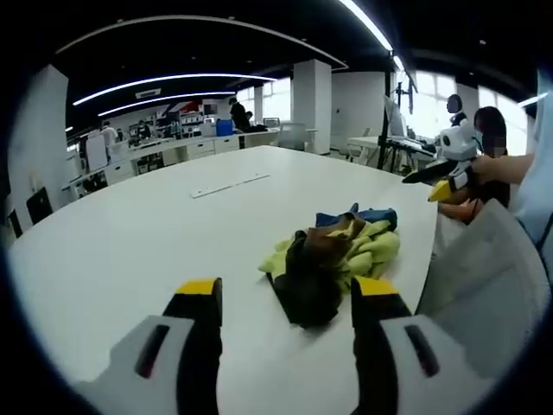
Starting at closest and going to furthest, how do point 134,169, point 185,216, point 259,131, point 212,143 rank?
point 185,216, point 134,169, point 212,143, point 259,131

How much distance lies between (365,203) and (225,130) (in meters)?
2.563

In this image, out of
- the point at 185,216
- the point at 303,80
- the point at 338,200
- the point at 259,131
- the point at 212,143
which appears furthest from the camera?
the point at 303,80

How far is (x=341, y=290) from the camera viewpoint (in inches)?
8.50

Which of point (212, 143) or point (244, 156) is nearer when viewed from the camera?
point (244, 156)

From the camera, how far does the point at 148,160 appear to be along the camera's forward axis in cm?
356.8

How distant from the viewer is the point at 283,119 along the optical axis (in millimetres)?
5480

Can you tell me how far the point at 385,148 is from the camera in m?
0.924

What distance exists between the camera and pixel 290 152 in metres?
1.077

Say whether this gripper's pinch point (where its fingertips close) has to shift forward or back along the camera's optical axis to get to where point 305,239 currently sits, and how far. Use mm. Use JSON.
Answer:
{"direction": "forward", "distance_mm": 90}

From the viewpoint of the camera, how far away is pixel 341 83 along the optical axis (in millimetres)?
4393

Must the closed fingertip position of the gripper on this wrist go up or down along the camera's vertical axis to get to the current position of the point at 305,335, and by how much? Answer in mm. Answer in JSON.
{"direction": "down", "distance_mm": 98}

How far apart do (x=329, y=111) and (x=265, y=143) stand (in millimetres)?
2364

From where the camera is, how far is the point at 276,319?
184 millimetres

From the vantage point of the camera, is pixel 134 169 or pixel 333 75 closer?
pixel 134 169

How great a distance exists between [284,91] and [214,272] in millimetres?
6233

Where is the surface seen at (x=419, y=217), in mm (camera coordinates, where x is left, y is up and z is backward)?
(-353, -39, -382)

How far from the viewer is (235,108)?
4.100 metres

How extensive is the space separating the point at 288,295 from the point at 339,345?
0.086 m

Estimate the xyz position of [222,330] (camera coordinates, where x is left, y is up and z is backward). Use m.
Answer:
(0.072, -0.149, -0.164)

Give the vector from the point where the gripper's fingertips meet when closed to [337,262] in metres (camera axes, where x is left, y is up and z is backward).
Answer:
(-0.066, -0.022, -0.083)

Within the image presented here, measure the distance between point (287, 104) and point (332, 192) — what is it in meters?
5.697

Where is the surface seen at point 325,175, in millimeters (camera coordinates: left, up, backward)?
(-151, 100, -666)

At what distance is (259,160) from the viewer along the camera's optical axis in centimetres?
88.7

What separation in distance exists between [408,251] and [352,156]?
3118 millimetres

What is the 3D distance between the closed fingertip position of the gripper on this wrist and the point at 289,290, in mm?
80

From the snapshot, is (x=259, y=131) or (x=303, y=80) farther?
(x=303, y=80)
